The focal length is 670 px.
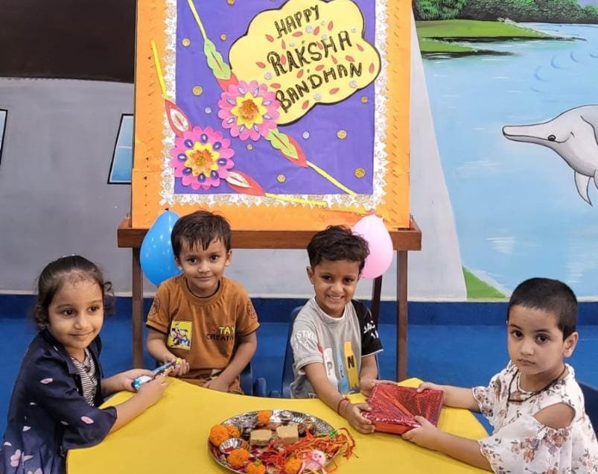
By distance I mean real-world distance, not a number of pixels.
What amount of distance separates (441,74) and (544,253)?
1.14 meters

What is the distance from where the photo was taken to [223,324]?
2113 mm

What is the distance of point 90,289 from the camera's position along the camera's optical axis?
149 cm

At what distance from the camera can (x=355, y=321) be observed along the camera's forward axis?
6.59 feet

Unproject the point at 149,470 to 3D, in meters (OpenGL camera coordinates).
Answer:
(-0.28, -0.44, -1.26)

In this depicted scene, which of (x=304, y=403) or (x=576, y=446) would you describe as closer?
(x=576, y=446)

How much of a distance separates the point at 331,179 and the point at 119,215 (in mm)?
1631

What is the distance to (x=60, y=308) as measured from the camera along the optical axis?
4.87 feet

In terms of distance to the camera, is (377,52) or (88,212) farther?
(88,212)

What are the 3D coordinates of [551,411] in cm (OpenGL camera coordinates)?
(50, -34, -131)

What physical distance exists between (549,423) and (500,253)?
2470mm

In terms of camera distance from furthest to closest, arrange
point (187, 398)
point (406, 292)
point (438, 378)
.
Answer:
point (438, 378), point (406, 292), point (187, 398)

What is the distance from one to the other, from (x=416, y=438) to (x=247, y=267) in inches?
94.9

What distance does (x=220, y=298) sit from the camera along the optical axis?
6.94 feet

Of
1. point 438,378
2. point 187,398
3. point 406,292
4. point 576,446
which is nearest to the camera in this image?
point 576,446

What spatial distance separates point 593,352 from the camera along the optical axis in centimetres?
339

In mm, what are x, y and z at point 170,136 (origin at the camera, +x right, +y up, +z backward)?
(-464, 363, -2398)

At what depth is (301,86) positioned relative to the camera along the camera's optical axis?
7.95 ft

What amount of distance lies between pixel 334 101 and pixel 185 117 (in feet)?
1.78

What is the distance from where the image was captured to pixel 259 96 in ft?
7.94

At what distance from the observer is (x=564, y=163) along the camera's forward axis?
3.61 m

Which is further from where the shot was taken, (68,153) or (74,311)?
(68,153)

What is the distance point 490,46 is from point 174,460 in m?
2.92
